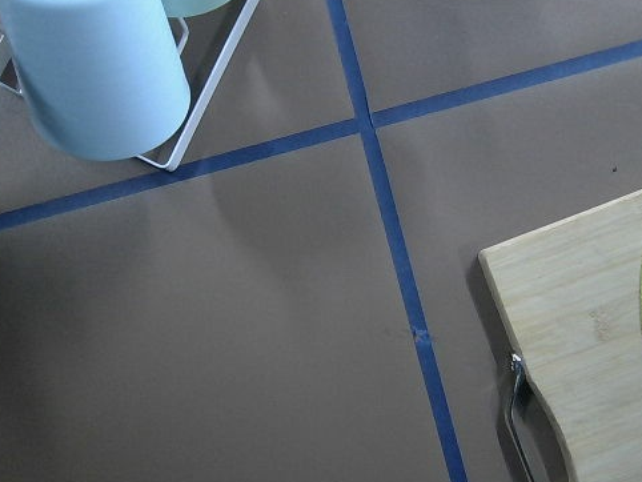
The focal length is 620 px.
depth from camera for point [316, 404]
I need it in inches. Roughly 14.5 in from the viewpoint.
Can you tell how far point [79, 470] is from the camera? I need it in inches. It's roughly 14.8 in from the lens.
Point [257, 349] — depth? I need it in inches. It's about 14.7 in away.
